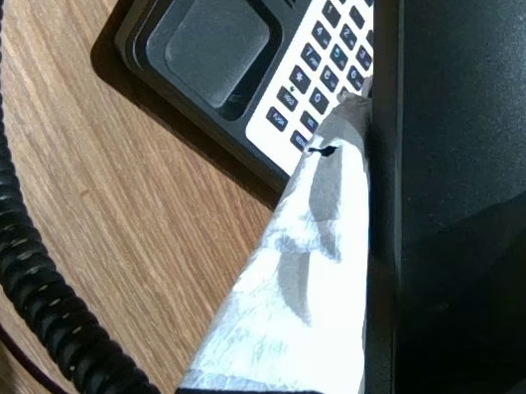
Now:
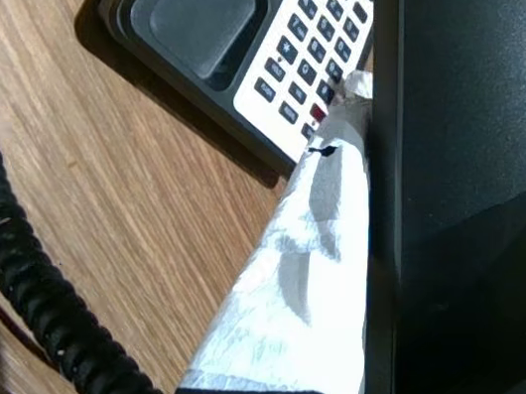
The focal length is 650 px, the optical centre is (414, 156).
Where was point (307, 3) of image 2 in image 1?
[320, 33]
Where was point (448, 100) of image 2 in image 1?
moved
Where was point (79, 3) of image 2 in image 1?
[96, 34]
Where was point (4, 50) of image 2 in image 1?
[21, 80]
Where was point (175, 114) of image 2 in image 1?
[187, 142]
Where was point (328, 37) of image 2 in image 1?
[340, 65]
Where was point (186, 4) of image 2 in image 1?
[201, 35]
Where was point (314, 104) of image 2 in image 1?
hidden
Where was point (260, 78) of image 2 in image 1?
[272, 108]
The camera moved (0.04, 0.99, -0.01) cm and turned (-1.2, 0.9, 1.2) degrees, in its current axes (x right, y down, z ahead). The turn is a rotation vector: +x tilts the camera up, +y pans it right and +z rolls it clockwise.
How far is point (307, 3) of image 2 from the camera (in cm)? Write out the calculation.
Match in image 1: (320, 33)
Lens distortion: small
Without the rotation = (320, 33) rotated by (1.2, -0.9, -1.2) degrees = (306, 21)
Shift in y = 21 - 3 = 18 px
Pixels from centre = 21 - 156 = -135 px
Depth = (focal length * move down - pixels from centre * move ahead) / shift = (650 * 0.99 - (-135) * (-0.01)) / 18 = (643.5 - 1.35) / 18 = 642.15 / 18 = 35.7 cm
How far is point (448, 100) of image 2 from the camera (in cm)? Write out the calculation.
Match in image 1: it moved, so can't triangulate
Depth ≈ 9.8 cm
